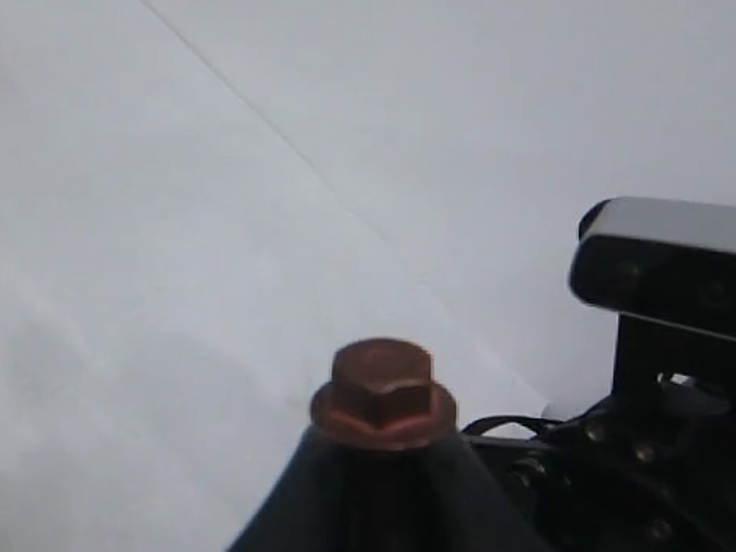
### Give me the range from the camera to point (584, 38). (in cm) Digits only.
56.4

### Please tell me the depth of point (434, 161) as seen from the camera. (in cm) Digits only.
64.5

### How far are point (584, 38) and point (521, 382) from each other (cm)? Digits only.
31.2

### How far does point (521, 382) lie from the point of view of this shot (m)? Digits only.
0.716

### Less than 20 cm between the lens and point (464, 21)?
No

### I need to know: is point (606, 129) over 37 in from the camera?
No

